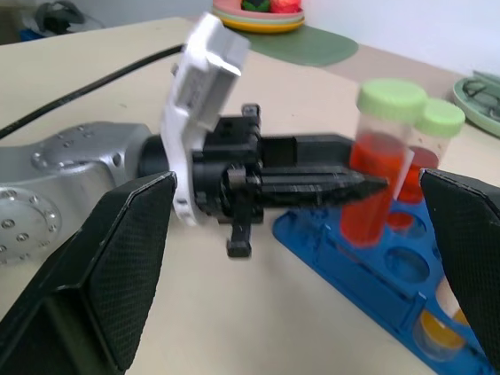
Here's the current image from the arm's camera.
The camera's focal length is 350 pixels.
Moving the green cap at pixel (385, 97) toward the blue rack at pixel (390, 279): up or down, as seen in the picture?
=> down
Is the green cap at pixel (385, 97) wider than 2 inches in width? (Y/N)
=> N
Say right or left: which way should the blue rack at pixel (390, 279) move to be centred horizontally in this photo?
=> left
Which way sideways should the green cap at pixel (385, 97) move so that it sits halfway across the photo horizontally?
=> left
